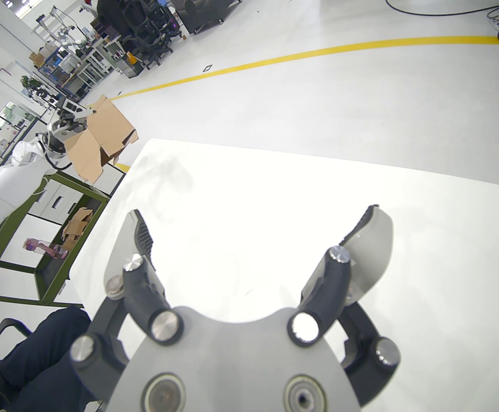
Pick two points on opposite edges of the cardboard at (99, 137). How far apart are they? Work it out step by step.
Real size ~ 15.7 cm
Edges: (73, 165), (122, 114)
Size in pixels = sqrt((122 - 73)**2 + (165 - 114)**2) = 71 px
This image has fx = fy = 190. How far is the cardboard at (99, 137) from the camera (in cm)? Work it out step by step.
Depth = focal length * real size / size in pixels = 190 * 15.7 / 71 = 42.0 cm
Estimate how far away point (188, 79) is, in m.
2.384
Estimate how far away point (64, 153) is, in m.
0.468
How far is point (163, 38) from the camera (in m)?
3.005
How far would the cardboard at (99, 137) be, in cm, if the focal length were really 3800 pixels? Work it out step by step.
Depth = focal length * real size / size in pixels = 3800 * 15.7 / 71 = 840.3 cm
